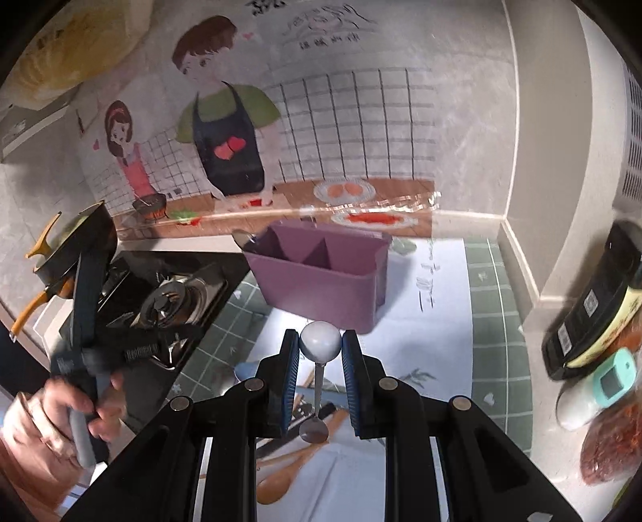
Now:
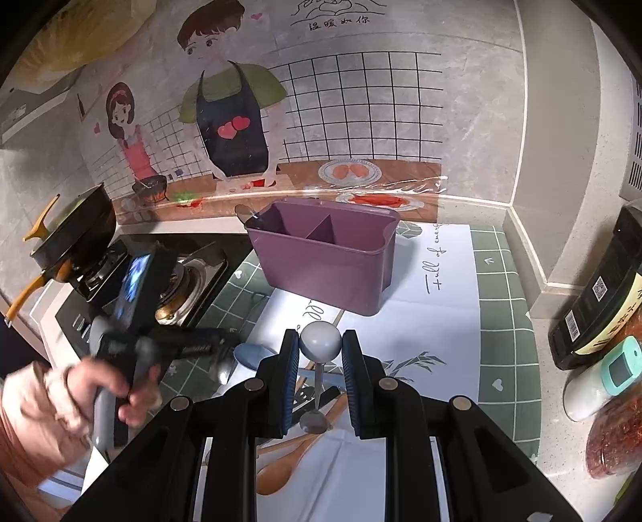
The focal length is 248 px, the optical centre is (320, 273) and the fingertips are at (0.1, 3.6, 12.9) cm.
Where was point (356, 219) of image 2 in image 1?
[349, 242]
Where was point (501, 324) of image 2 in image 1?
[493, 339]
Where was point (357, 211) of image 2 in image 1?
[350, 234]
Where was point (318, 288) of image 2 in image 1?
[314, 308]
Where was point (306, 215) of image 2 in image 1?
[302, 238]
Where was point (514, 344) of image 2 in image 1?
[506, 359]
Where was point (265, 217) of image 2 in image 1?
[262, 241]
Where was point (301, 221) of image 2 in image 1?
[296, 244]
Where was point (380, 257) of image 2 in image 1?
[372, 280]
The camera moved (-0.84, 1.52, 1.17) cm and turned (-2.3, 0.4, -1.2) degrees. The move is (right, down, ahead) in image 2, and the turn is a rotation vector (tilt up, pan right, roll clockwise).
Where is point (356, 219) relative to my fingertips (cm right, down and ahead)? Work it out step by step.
Same point in image 1: (349, 242)
Lens distortion: too large to triangulate
Depth ≈ 31.0 cm
Right of the camera ≈ 4.6 cm
Down from the camera ≈ -6.9 cm
From the fingertips = (right, down, depth) - fingertips = (4.6, -6.9, 31.0) - (0.1, 3.6, 12.9) = (4.5, -10.5, 18.1) cm
Between the fingers? no
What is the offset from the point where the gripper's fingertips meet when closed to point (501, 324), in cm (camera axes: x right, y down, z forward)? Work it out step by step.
Same point in image 1: (493, 339)
Lens distortion: too large to triangulate
Depth ≈ 25.0 cm
Right of the camera ≈ 23.3 cm
Down from the camera ≈ 6.6 cm
From the fingertips = (right, down, depth) - fingertips = (23.3, 6.6, 25.0) - (0.1, 3.6, 12.9) = (23.2, 3.0, 12.1) cm
Between the fingers? no
